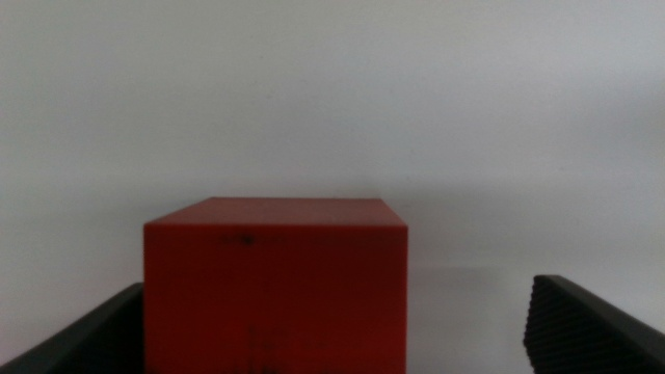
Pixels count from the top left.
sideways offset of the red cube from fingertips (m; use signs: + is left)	0.018
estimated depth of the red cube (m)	0.093
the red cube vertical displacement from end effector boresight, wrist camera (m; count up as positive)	0.020
